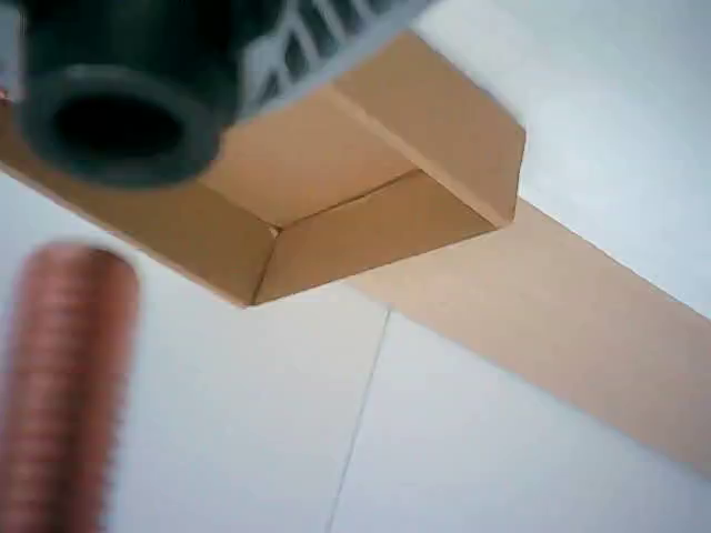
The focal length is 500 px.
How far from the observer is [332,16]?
34.9 cm

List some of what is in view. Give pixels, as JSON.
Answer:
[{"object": "sleeve", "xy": [118, 169]}]
